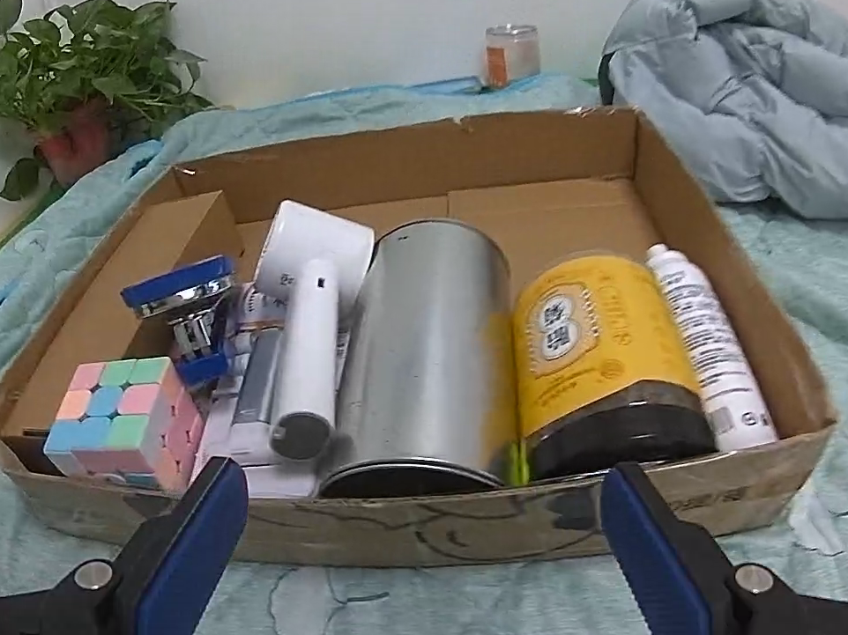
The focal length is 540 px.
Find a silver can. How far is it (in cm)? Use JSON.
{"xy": [425, 420], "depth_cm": 20.3}
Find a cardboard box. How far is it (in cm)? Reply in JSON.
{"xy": [552, 185], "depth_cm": 47.0}
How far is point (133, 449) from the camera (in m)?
0.20
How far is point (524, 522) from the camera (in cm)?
19.8
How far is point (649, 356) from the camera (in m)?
0.20
